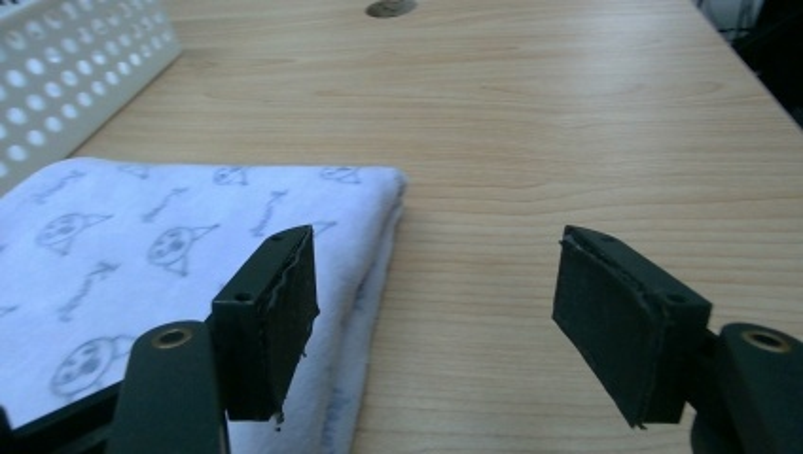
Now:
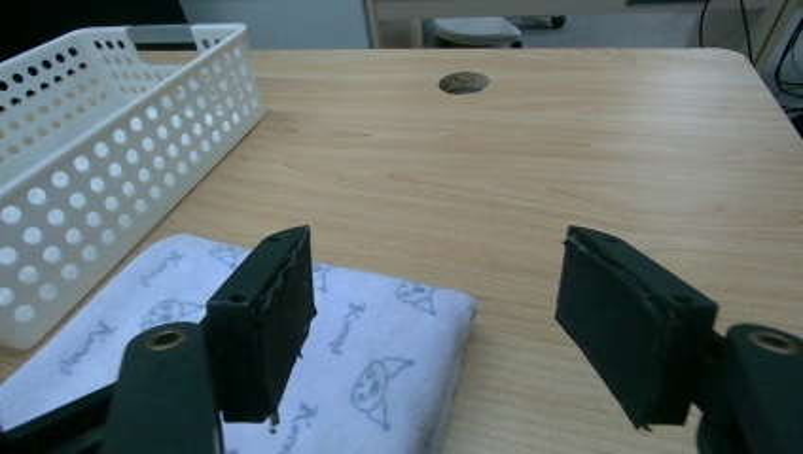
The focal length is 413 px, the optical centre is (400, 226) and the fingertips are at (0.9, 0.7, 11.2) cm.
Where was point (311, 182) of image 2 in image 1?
[234, 107]
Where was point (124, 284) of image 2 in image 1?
[12, 203]
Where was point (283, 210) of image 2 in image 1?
[205, 135]
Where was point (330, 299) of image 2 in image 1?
[252, 190]
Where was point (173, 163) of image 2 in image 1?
[72, 93]
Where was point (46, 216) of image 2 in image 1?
out of view
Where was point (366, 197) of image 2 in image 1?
[293, 113]
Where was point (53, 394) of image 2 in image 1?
out of view
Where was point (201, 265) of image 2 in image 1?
[108, 179]
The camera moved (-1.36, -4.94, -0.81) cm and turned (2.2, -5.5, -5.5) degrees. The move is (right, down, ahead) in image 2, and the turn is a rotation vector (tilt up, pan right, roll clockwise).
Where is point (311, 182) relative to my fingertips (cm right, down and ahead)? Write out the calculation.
Same point in image 1: (234, 107)
Lens distortion: small
With the camera's turn undone = (234, 107) rotated by (-2.2, 5.5, 5.5) degrees = (291, 115)
Disparity in y = 115 - 182 = -67 px
Pixels from centre = 115 - 226 = -111 px
Depth = (focal length * move down - pixels from centre * move ahead) / disparity = (413 * (-4.94) - (-111) * (-0.81)) / (-67) = (-2040.22 - 89.91) / (-67) = -2130.13 / (-67) = 31.8 cm
Right of the camera = (x - centre x) * depth / focal length = (311 - 400) * 31.8 / 413 = -6.9 cm
Down from the camera = (y - centre y) * depth / focal length = (182 - 226) * 31.8 / 413 = -3.4 cm
From the fingertips = (right, down, depth) - fingertips = (-6.9, -3.4, 31.8) - (0.9, 0.7, 11.2) = (-7.8, -4.1, 20.6) cm
Would closing now pinch that exact spot? no
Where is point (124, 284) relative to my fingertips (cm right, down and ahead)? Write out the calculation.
Same point in image 1: (12, 203)
Lens distortion: small
With the camera's turn undone = (12, 203) rotated by (-2.2, 5.5, 5.5) degrees = (84, 188)
Disparity in y = 188 - 284 = -96 px
Pixels from centre = 188 - 226 = -38 px
Depth = (focal length * move down - pixels from centre * move ahead) / disparity = (413 * (-4.94) - (-38) * (-0.81)) / (-96) = (-2040.22 - 30.78) / (-96) = -2071 / (-96) = 21.6 cm
Right of the camera ~ -14.6 cm
Down from the camera ~ 3.1 cm
From the fingertips = (right, down, depth) - fingertips = (-14.6, 3.1, 21.6) - (0.9, 0.7, 11.2) = (-15.5, 2.4, 10.4) cm
Would closing now pinch that exact spot? no
